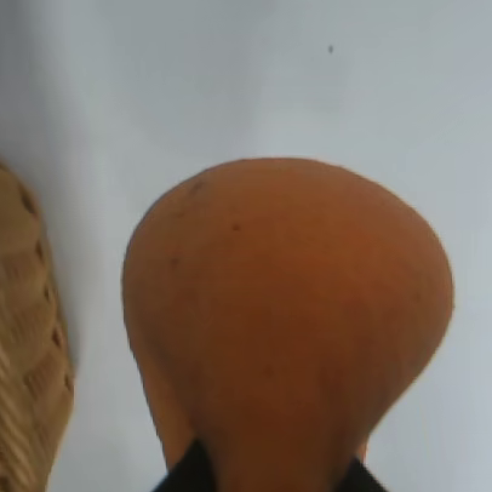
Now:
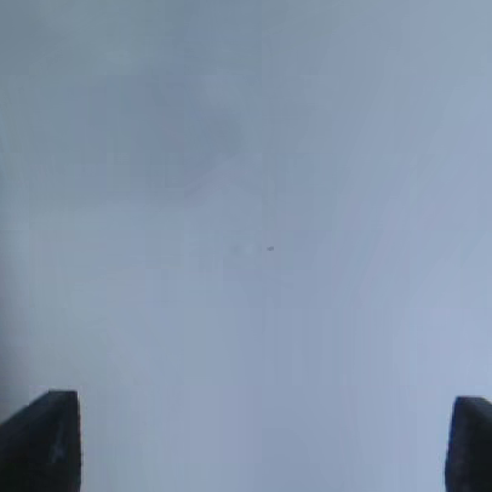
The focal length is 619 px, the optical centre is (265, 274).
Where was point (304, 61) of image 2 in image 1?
out of view
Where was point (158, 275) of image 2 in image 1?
[234, 82]
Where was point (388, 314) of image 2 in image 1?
out of view
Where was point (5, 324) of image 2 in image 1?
[62, 135]
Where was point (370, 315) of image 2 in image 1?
out of view
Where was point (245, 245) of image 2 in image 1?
[341, 44]
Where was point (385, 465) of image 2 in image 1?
[491, 321]
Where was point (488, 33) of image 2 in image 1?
out of view
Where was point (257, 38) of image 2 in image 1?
out of view
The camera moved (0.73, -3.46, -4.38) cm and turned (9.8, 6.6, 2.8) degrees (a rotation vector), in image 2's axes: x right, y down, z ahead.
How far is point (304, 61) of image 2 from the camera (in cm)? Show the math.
Match in image 1: out of view, so can't triangulate
Depth ≈ 30.2 cm
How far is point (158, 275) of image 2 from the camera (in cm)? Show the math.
Match in image 1: (234, 82)
Lens distortion: small
Corrected for the turn = (234, 82) rotated by (-9.8, -6.6, -2.8) degrees = (158, 195)
Shift in y = 195 - 275 = -80 px
Pixels from centre = 195 - 274 = -79 px
Depth = (focal length · move down - pixels from centre · move ahead) / shift = (619 · (-3.46) - (-79) · (-4.38)) / (-80) = (-2141.74 - 346.02) / (-80) = -2487.76 / (-80) = 31.1 cm
